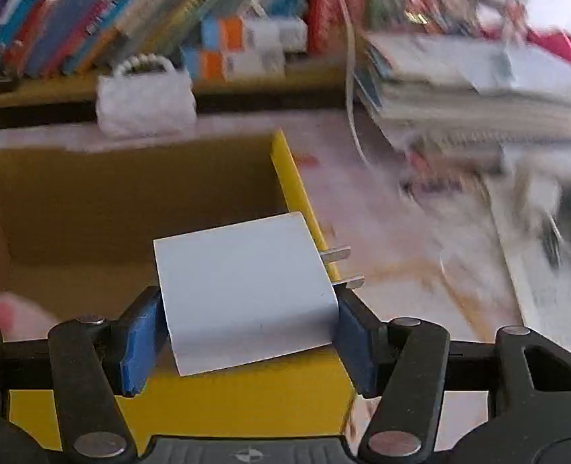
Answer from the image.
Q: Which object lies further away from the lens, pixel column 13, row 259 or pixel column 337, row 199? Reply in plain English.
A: Pixel column 337, row 199, I'd say.
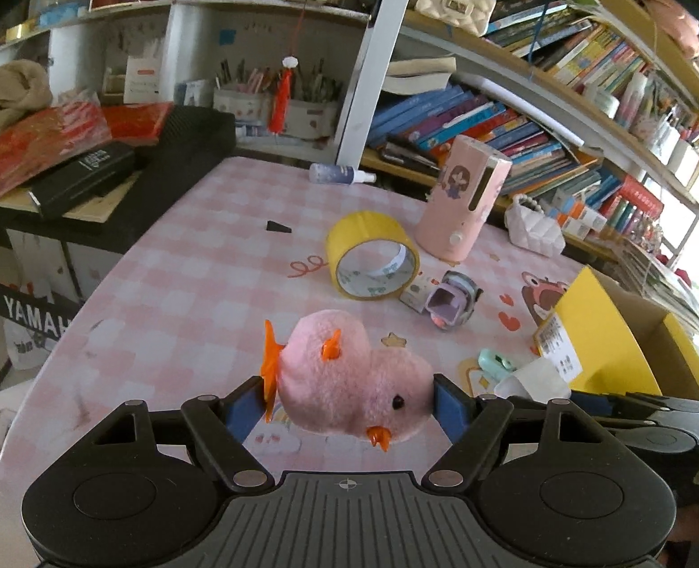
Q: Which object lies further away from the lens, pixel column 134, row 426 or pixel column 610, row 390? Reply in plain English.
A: Pixel column 610, row 390, I'd say.
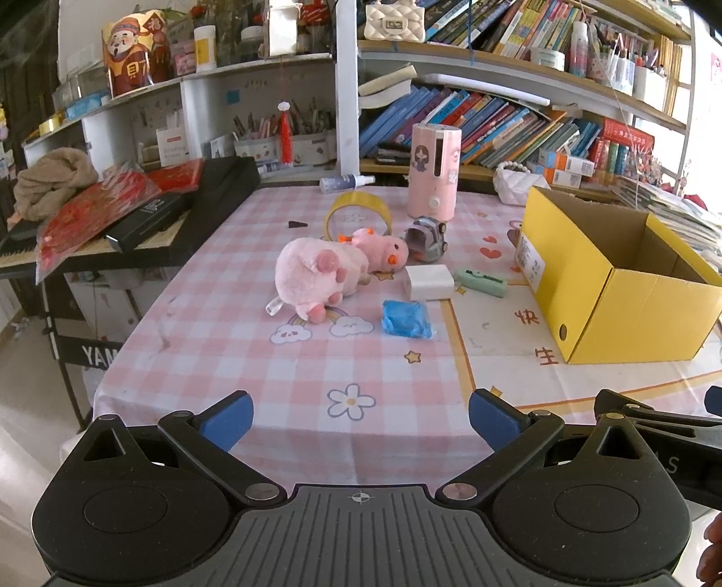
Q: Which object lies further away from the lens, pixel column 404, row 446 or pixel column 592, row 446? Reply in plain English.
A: Pixel column 404, row 446, I'd say.
